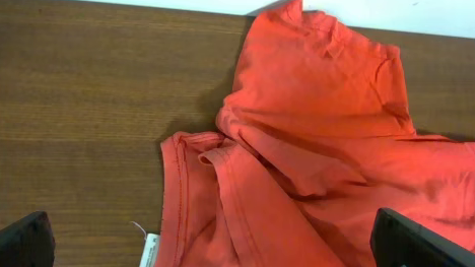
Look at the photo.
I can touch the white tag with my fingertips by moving six centimetres left, fifteen centimetres down and twelve centimetres forward.
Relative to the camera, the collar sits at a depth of thirty-seven centimetres.
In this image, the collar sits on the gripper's right.
